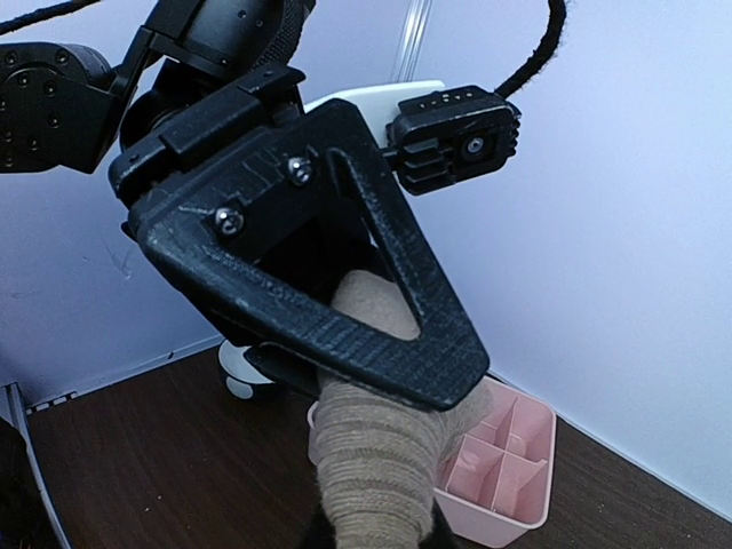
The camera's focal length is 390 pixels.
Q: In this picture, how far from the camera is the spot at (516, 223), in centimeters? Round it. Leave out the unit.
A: 65
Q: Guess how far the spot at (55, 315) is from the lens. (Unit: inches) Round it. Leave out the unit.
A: 16
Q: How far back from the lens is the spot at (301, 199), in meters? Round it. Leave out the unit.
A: 0.09
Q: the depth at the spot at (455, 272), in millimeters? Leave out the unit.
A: 749
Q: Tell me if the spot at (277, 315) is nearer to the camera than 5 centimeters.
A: No
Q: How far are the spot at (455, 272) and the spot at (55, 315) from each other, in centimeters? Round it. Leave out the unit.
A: 69
